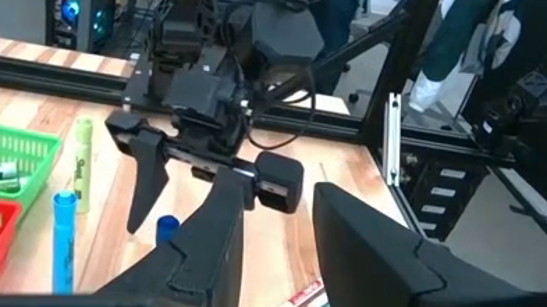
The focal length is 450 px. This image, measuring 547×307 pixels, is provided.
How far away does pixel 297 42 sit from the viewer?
376 millimetres

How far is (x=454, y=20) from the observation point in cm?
226.6

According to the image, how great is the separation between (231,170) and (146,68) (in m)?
0.481

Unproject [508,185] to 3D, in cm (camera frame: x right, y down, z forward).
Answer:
(128.2, 17.1, 257.0)

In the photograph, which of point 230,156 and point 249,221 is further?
point 249,221

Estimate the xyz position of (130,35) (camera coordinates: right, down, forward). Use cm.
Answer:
(-84.6, -69.7, 256.3)

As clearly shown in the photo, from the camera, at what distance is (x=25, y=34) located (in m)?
2.717

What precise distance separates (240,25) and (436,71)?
215.1cm

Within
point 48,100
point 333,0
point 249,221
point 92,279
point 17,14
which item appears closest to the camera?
point 92,279

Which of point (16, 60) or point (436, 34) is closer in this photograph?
point (16, 60)

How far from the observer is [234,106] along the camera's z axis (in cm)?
36.9

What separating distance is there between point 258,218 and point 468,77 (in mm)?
2543

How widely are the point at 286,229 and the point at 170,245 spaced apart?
19.70 inches

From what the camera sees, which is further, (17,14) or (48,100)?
(17,14)

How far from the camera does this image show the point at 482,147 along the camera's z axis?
849 mm

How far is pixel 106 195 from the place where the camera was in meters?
0.537

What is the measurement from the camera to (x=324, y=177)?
690 millimetres

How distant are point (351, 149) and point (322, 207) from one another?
69.5 cm

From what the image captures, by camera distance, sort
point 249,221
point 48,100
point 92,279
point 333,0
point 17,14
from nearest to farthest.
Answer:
point 92,279
point 249,221
point 48,100
point 333,0
point 17,14

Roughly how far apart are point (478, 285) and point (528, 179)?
113.08 inches

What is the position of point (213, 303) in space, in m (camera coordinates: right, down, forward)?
(-0.008, 0.021, 0.062)

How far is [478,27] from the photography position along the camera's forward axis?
2.357 meters

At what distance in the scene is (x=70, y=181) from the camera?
54.1 centimetres
